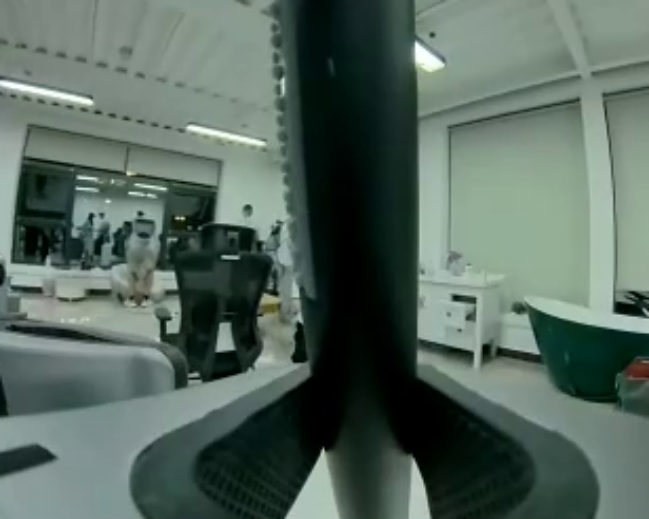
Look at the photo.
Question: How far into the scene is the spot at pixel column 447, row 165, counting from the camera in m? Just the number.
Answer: 3.44

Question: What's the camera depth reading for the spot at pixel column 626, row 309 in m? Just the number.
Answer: 2.06

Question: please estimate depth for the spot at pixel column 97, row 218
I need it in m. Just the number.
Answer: 4.76

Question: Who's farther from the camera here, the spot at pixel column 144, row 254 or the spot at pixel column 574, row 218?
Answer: spot at pixel column 144, row 254

